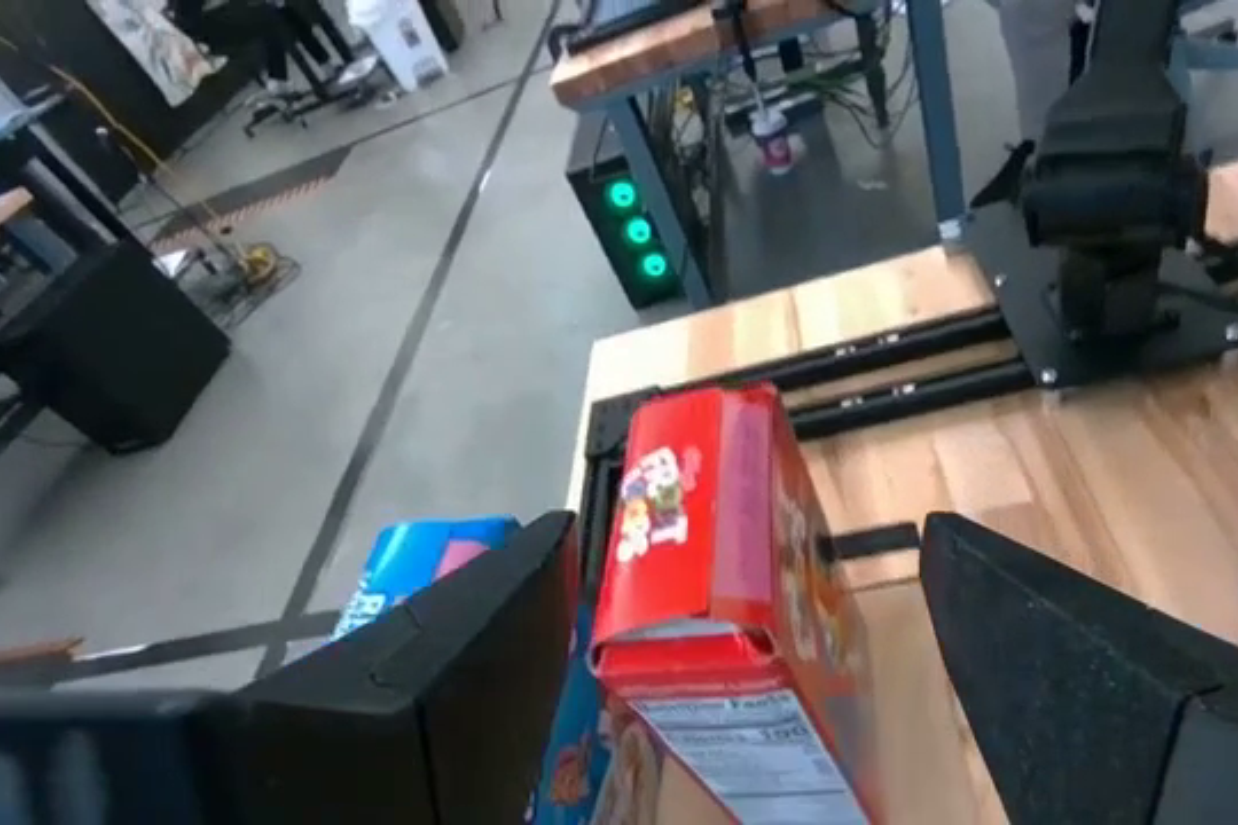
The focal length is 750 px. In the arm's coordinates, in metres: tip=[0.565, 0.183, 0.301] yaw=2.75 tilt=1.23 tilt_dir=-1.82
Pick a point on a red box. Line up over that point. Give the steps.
Red box: pixel (700, 583)
Spot straight below the gripper: below the image
Offset right in the image ≈ -0.021 m
Offset up in the image ≈ 0.019 m
Image right, in the arm's axes = (cos(yaw), sin(yaw)) = (cos(2.75), sin(2.75)) = (-0.924, 0.382)
Image up, in the arm's axes = (-sin(yaw), cos(yaw)) = (-0.382, -0.924)
Move = offset right × image right + offset up × image up = -0.021 × (-0.924, 0.382) + 0.019 × (-0.382, -0.924) = (0.012, -0.026) m
Target = tip + move = (0.565, 0.183) + (0.012, -0.026) = (0.577, 0.157) m
Length of the move = √(0.012² + (-0.026)²) = 0.029 m
Lined up already (within 0.02 m)? 0.029 ≥ 0.02, so no
